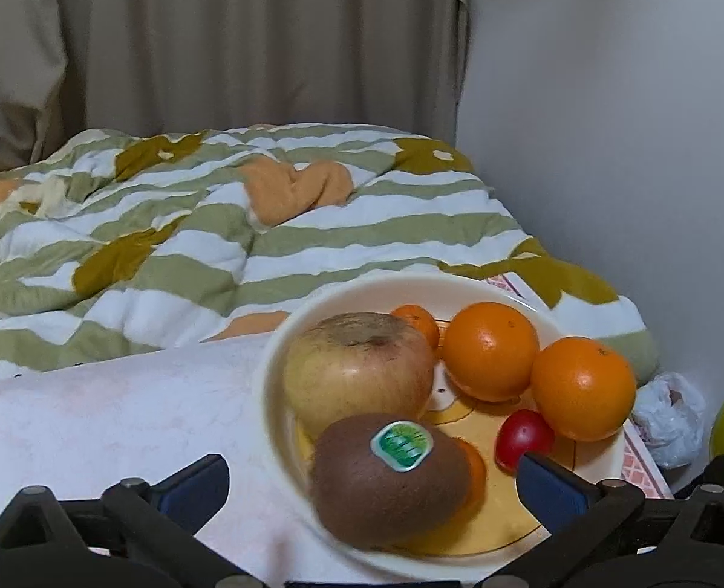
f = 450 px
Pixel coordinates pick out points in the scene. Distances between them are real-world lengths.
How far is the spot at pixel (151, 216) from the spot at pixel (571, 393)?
74.8 centimetres
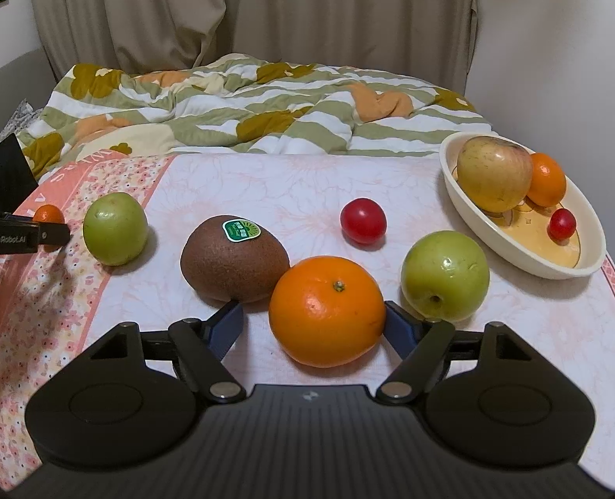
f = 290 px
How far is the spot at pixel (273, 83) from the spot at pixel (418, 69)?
77.8 centimetres
